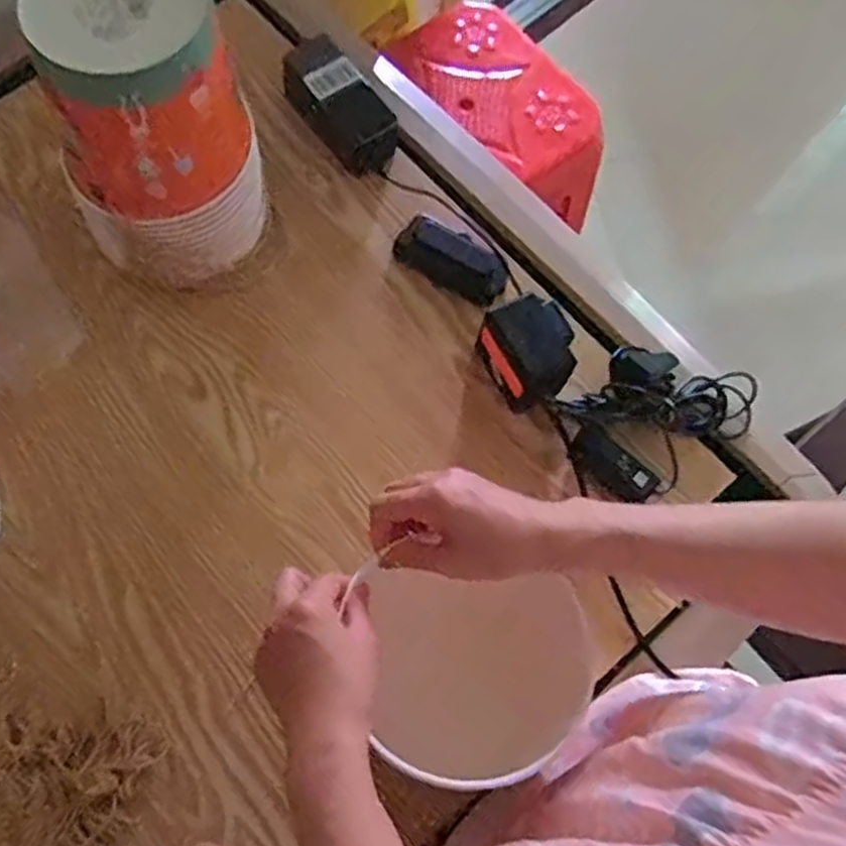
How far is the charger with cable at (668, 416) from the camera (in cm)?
65.9
